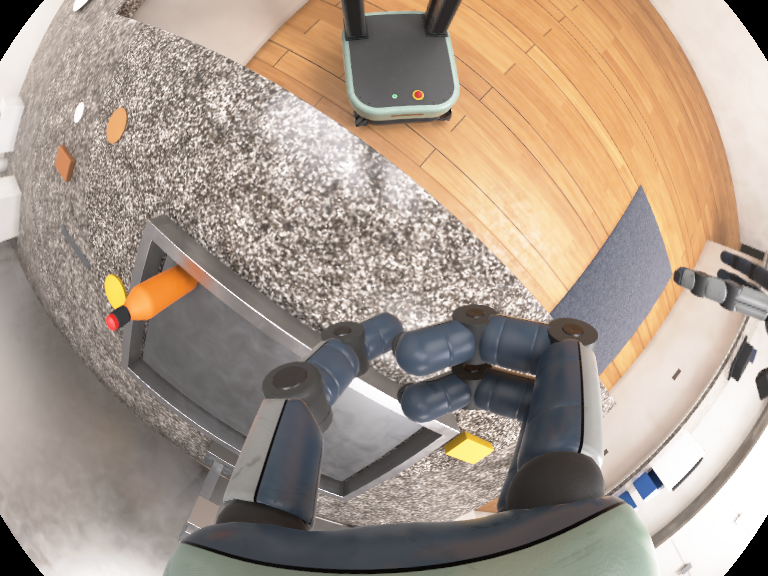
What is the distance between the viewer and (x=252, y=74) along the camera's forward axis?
1.092 feet

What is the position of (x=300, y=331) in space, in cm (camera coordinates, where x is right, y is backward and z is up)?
(-15.3, -47.1, -8.0)

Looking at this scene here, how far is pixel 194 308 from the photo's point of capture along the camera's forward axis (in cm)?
46.8

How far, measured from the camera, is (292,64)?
1.021 metres

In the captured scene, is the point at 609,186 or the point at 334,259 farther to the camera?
the point at 609,186

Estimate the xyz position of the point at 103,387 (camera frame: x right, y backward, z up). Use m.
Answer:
(-1.050, -0.557, -0.372)

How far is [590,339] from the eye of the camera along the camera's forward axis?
6.1 centimetres

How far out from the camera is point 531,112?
3.711ft

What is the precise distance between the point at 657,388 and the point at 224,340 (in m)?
3.140

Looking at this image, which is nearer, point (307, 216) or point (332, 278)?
point (307, 216)

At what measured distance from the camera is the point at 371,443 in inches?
24.01

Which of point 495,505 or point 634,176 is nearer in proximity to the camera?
point 634,176

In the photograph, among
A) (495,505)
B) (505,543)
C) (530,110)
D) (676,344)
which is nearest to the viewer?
(505,543)

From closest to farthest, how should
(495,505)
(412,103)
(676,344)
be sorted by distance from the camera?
1. (412,103)
2. (676,344)
3. (495,505)

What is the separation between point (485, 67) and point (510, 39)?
31.8 cm

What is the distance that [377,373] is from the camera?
1.755 feet

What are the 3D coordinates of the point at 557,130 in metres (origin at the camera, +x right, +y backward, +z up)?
(1.022, -1.160, 0.928)

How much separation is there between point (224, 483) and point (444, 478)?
79.5cm

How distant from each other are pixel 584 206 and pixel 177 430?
2.325 metres

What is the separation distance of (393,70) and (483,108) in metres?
0.562

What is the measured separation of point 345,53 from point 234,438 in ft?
4.793

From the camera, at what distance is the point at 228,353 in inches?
19.95

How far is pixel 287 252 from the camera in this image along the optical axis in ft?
1.483
